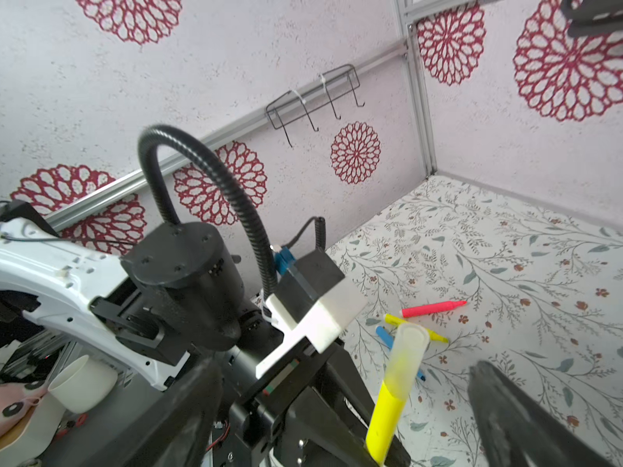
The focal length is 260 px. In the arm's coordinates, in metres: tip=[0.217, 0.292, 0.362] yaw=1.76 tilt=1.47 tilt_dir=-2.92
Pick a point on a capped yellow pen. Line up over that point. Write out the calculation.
Capped yellow pen: pixel (390, 404)
Spot straight below the gripper: below the picture
Offset right in the picture ≈ 0.003 m
Offset up in the picture ≈ 0.017 m
Picture right, in the arm's axes = (cos(yaw), sin(yaw)) = (cos(1.76), sin(1.76)) = (-0.188, 0.982)
Picture up, in the arm's axes = (-sin(yaw), cos(yaw)) = (-0.982, -0.188)
Move = offset right * picture right + offset up * picture up = 0.003 * (-0.188, 0.982) + 0.017 * (-0.982, -0.188) = (-0.017, 0.000) m
Goal = tip + move = (0.217, 0.292) + (-0.017, 0.000) = (0.200, 0.292) m
Distance to move = sqrt((-0.017)^2 + 0.000^2) = 0.017 m
Lined up before the move (within 0.02 m)? 0.017 < 0.02, so yes
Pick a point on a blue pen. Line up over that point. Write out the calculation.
Blue pen: pixel (384, 335)
Spot straight below the gripper: below the picture
Offset right in the picture ≈ -0.044 m
Offset up in the picture ≈ 0.249 m
Picture right, in the arm's axes = (cos(yaw), sin(yaw)) = (cos(1.76), sin(1.76)) = (-0.188, 0.982)
Picture up, in the arm's axes = (-sin(yaw), cos(yaw)) = (-0.982, -0.188)
Move = offset right * picture right + offset up * picture up = -0.044 * (-0.188, 0.982) + 0.249 * (-0.982, -0.188) = (-0.236, -0.090) m
Goal = tip + move = (0.217, 0.292) + (-0.236, -0.090) = (-0.019, 0.202) m
Distance to move = sqrt((-0.236)^2 + (-0.090)^2) = 0.253 m
Lined up before the move (within 0.02 m)? 0.253 >= 0.02, so no
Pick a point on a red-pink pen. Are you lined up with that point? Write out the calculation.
Red-pink pen: pixel (433, 308)
Spot straight below the gripper: below the picture
Offset right in the picture ≈ 0.055 m
Offset up in the picture ≈ 0.279 m
Picture right, in the arm's axes = (cos(yaw), sin(yaw)) = (cos(1.76), sin(1.76)) = (-0.188, 0.982)
Picture up, in the arm's axes = (-sin(yaw), cos(yaw)) = (-0.982, -0.188)
Move = offset right * picture right + offset up * picture up = 0.055 * (-0.188, 0.982) + 0.279 * (-0.982, -0.188) = (-0.284, 0.002) m
Goal = tip + move = (0.217, 0.292) + (-0.284, 0.002) = (-0.067, 0.294) m
Distance to move = sqrt((-0.284)^2 + 0.002^2) = 0.284 m
Lined up (within 0.02 m)? 0.284 >= 0.02, so no
